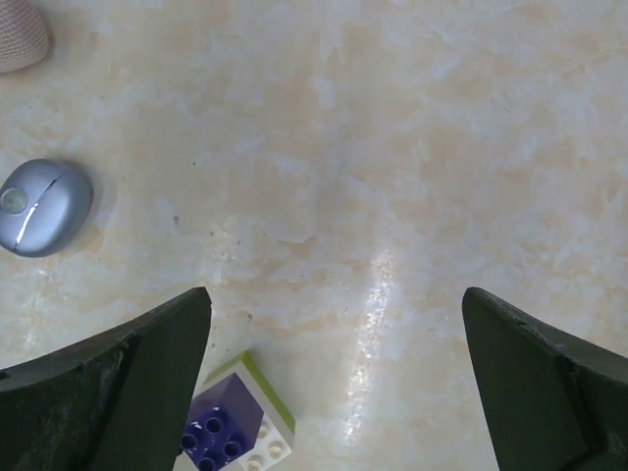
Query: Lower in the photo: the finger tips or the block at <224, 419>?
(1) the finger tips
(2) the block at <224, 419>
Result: 2
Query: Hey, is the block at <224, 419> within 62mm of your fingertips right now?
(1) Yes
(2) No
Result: 2
